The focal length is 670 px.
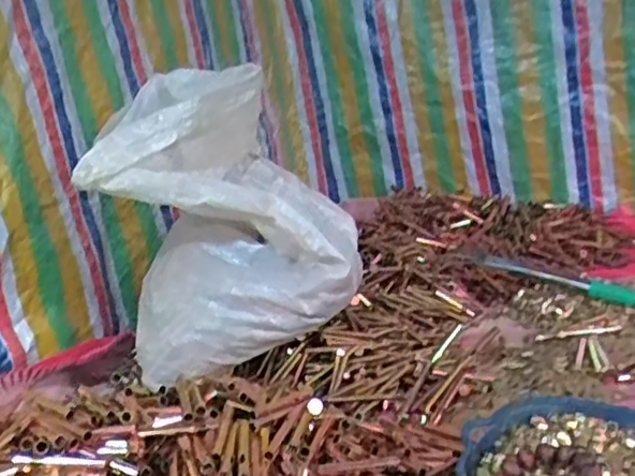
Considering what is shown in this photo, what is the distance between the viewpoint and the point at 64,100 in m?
1.159

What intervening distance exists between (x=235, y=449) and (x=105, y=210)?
73.2 cm

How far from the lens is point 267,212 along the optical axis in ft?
2.807

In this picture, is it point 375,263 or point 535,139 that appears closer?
point 375,263

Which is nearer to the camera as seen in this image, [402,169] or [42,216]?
[42,216]

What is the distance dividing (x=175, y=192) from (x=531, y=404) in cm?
48.3

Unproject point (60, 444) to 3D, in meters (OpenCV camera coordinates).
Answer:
(-0.240, 0.193, 0.629)

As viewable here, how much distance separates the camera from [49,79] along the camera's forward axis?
1.128 metres

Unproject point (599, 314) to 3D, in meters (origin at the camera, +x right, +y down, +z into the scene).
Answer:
(0.478, 0.130, 1.143)

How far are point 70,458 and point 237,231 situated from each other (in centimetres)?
40.2

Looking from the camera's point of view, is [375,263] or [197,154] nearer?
[197,154]

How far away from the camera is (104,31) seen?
48.29 inches

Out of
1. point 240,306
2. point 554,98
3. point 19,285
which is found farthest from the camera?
point 554,98

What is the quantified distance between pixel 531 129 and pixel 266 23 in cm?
70.4

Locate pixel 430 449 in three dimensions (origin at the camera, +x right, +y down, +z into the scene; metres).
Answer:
(0.135, 0.253, 0.804)

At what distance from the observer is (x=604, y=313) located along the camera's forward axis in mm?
1141

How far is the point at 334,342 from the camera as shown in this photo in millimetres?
999

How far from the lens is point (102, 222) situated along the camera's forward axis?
125.2 centimetres

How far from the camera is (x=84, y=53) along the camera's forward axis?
1.188 meters

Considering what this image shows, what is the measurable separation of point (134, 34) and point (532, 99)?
895 mm

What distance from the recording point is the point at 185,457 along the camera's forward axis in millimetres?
665

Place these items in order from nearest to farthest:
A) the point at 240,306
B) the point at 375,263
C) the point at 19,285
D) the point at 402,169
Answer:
the point at 240,306
the point at 19,285
the point at 375,263
the point at 402,169

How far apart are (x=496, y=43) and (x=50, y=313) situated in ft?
3.451
